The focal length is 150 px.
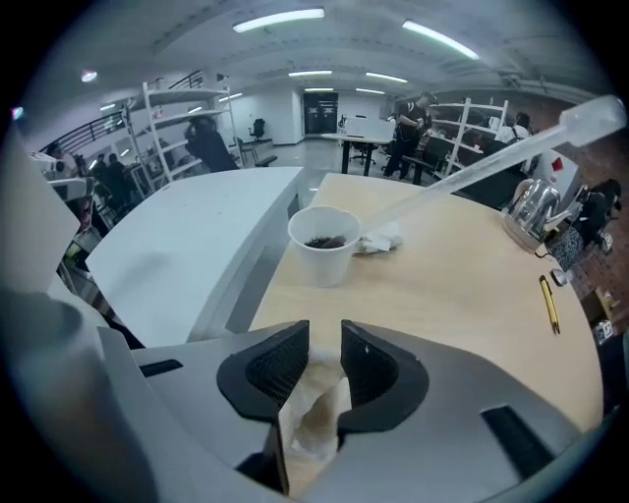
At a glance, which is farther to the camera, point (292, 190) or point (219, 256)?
point (292, 190)

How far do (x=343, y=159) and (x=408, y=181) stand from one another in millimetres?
1513

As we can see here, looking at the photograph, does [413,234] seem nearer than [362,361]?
No

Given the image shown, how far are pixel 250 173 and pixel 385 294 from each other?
56.6cm

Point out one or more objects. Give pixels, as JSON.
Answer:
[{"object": "shiny teapot", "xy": [531, 221]}, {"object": "yellow pen", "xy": [547, 303]}, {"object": "pale translucent bar", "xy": [491, 162]}, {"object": "white paper cup", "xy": [323, 246]}]

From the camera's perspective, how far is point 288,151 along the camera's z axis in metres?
4.476

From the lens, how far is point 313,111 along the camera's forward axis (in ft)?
15.840

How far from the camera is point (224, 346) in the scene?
0.067 meters

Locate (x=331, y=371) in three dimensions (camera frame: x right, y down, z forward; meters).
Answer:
(0.008, 0.100, 0.101)

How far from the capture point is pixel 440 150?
2.230 metres

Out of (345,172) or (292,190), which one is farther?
(345,172)

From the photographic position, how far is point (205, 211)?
29.5 centimetres

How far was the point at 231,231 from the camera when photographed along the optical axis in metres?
0.238

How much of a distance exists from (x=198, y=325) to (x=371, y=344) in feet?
0.592

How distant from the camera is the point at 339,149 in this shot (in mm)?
4620

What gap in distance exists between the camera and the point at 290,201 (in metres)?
0.403

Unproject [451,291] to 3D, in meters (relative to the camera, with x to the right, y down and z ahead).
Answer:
(0.175, 0.056, 0.158)

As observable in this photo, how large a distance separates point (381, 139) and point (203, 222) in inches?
85.62
